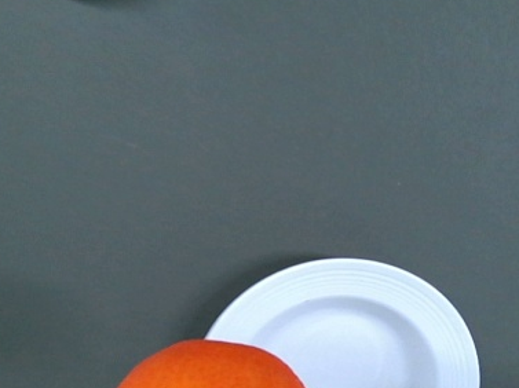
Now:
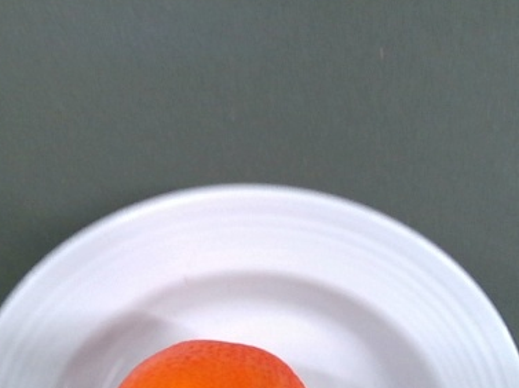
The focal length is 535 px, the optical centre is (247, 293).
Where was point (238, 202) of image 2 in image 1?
[335, 266]
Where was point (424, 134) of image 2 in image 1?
[422, 223]
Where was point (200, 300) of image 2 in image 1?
[312, 311]
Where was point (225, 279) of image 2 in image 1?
[326, 301]
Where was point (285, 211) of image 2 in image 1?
[357, 268]
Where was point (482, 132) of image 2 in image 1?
[451, 221]
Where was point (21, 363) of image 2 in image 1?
hidden
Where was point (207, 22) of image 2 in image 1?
[314, 174]
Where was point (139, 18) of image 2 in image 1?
[280, 173]
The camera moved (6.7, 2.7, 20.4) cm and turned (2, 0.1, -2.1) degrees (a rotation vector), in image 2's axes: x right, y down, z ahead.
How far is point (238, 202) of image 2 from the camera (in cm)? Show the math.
In image 1: (335, 266)
Lens distortion: small
Without the rotation = (335, 266) rotated by (-2, -0.1, 2.1) degrees = (335, 288)
Shift in x = 335 − 238 = 97 px
Pixels from centre = 335 − 247 = 88 px
Depth = (focal length × move right − pixels from centre × move ahead) ÷ shift = (535 × 6.7 − 88 × 20.4) ÷ 97 = (3584.5 − 1795.2) ÷ 97 = 1789.3 ÷ 97 = 18.4 cm
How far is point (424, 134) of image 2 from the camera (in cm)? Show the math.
In image 1: (422, 223)
Lens distortion: small
Without the rotation = (422, 223) rotated by (-2, -0.1, 2.1) degrees = (422, 248)
Shift in y = 248 − 134 = 114 px
Pixels from centre = 248 − 293 = -45 px
Depth = (focal length × move down − pixels from centre × move ahead) ÷ shift = (535 × 2.7 − (-45) × 20.4) ÷ 114 = (1444.5 − (-918)) ÷ 114 = 2362.5 ÷ 114 = 20.7 cm
